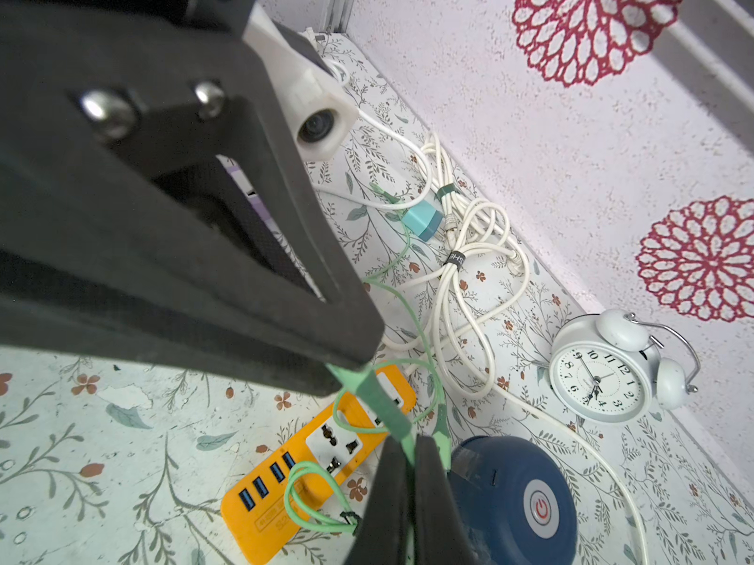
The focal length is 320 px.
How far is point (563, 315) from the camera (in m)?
0.502
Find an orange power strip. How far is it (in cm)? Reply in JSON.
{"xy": [255, 514], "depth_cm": 20.8}
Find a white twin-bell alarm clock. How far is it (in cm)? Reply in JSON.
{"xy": [610, 369], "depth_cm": 35.6}
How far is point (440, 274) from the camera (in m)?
0.390
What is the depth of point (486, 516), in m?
0.199
